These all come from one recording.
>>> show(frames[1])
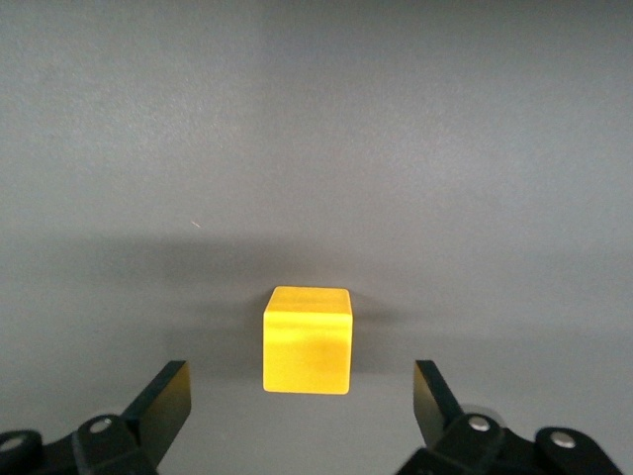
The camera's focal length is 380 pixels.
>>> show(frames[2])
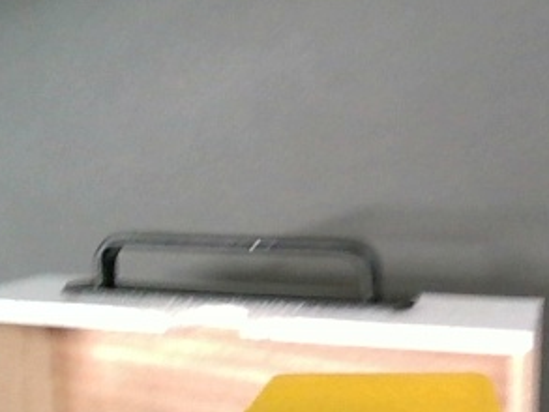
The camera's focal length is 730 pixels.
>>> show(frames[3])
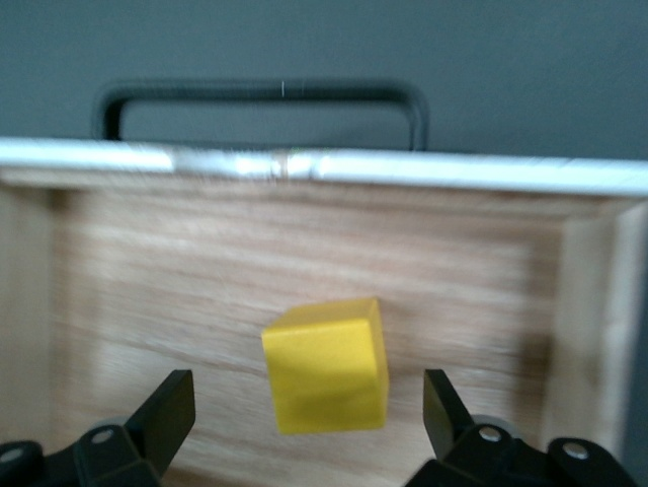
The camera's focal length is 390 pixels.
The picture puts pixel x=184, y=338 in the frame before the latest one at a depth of four hundred forty-eight millimetres.
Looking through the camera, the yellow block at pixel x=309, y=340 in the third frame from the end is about two hundred twelve millimetres away.
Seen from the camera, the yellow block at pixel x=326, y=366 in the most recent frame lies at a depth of one hundred fifty-seven millimetres.
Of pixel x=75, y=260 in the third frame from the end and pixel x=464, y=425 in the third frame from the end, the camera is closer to pixel x=464, y=425 in the third frame from the end.
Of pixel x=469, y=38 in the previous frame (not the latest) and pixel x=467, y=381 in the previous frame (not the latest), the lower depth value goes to pixel x=467, y=381 in the previous frame (not the latest).
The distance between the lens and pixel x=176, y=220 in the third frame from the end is two hundred fifty-four millimetres.
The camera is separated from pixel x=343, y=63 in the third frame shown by two hundred ninety-nine millimetres.
